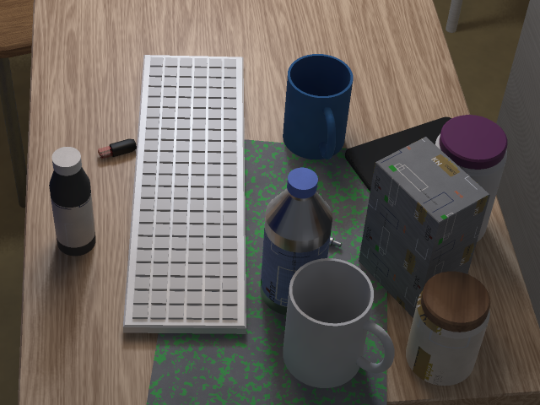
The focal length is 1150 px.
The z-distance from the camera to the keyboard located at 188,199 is 133 cm.
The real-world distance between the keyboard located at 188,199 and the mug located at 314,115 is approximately 18 cm.
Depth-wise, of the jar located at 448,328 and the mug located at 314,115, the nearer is the jar.
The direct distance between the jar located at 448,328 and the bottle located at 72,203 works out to 42 cm.
